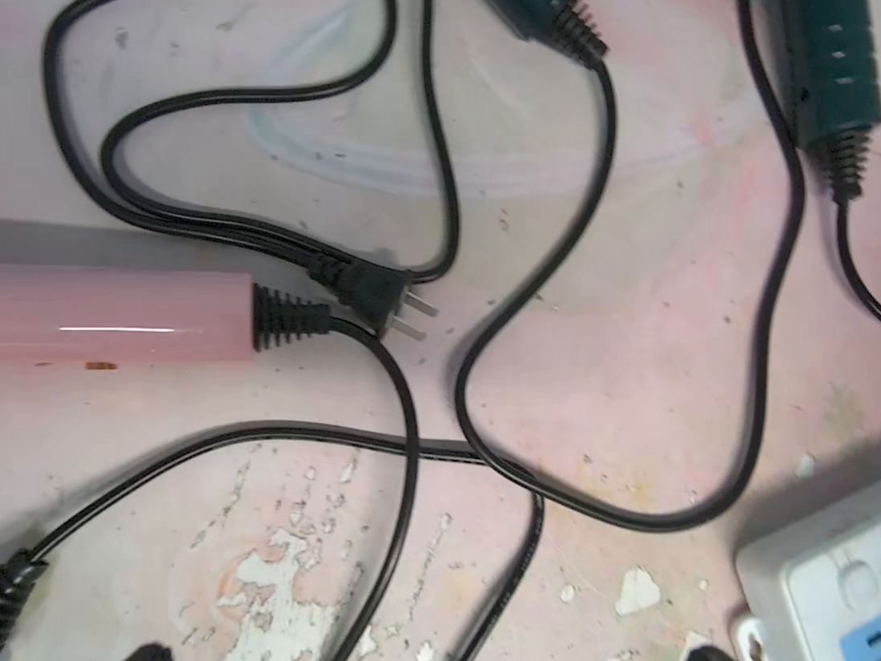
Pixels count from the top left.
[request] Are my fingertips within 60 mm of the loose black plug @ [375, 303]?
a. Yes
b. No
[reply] b
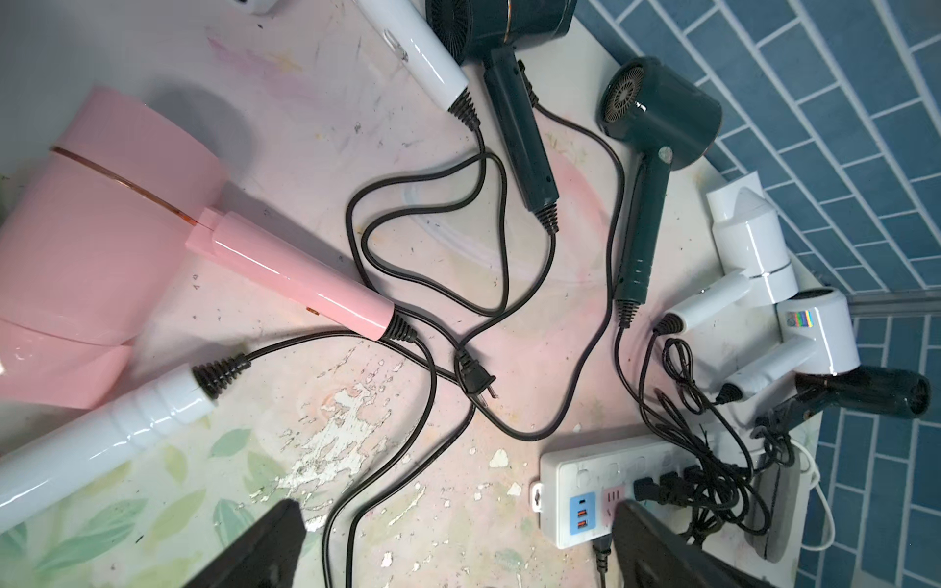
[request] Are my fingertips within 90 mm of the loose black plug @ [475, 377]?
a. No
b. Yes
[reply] a
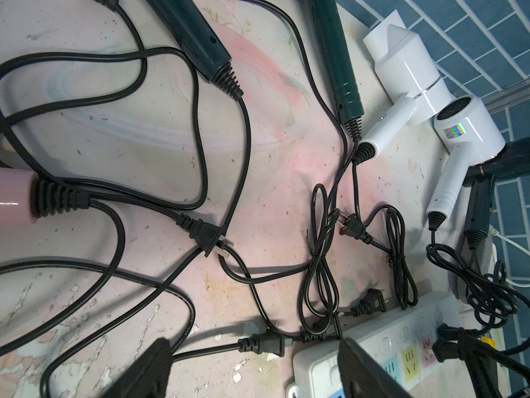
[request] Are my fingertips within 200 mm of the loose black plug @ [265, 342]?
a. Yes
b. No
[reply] a
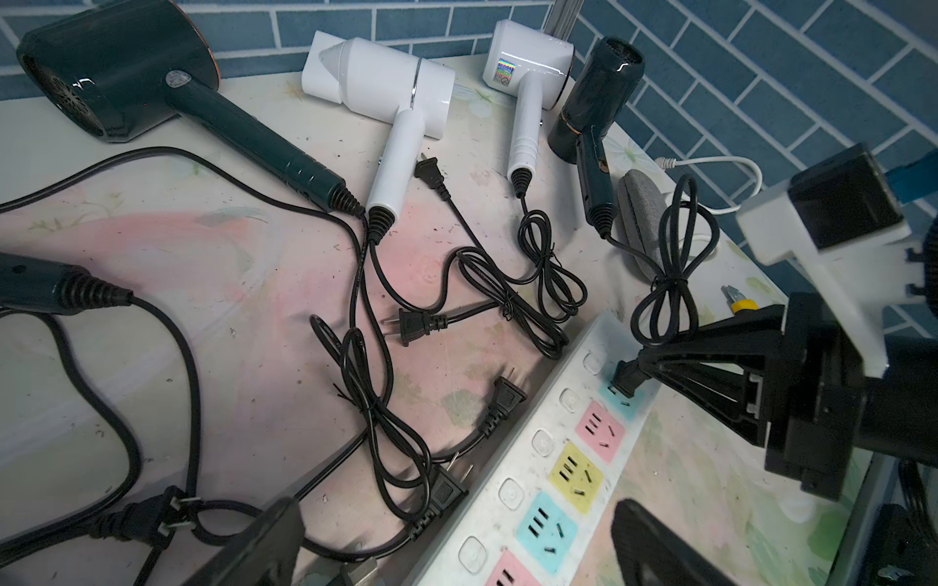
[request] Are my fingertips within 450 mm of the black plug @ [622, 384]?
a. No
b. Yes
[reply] b
